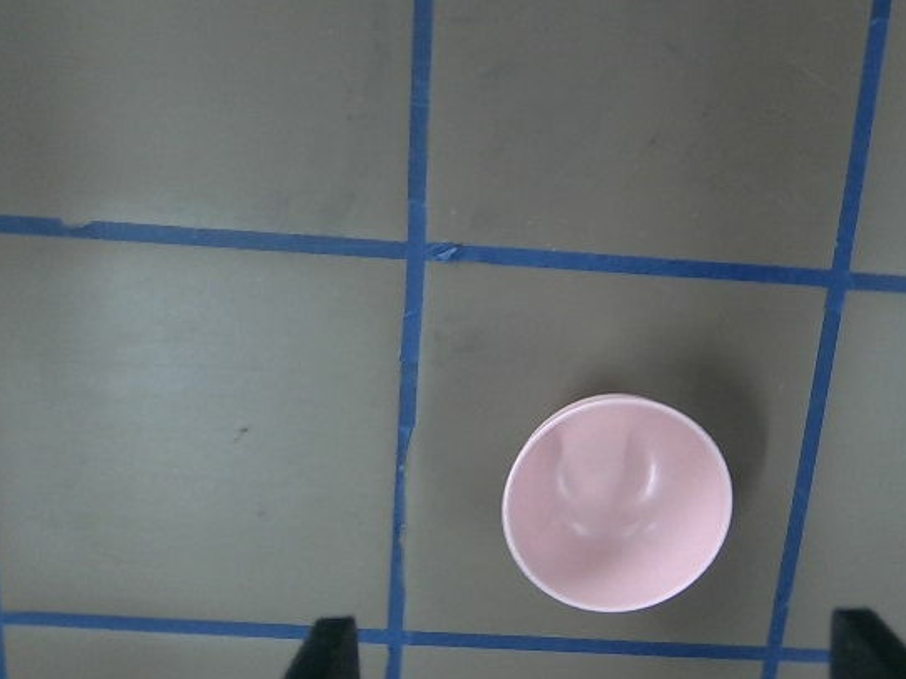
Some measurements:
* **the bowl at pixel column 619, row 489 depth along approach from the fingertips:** 292mm
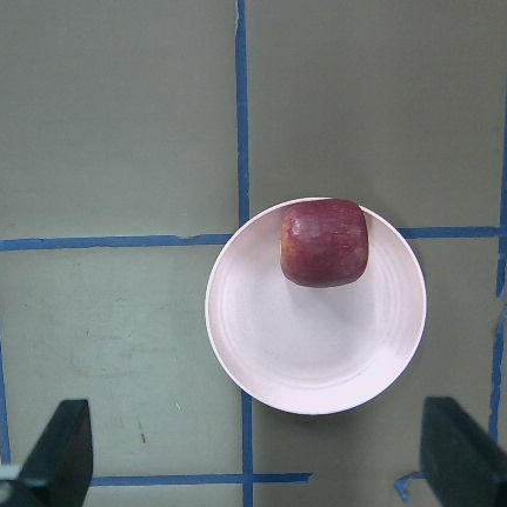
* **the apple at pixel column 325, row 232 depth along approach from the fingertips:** 287mm
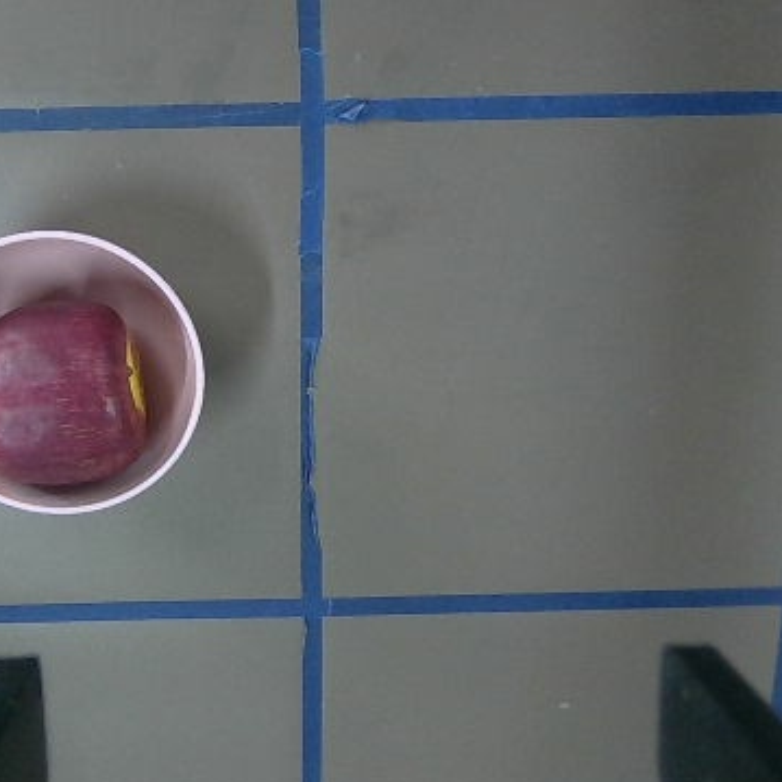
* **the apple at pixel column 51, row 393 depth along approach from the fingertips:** 229mm
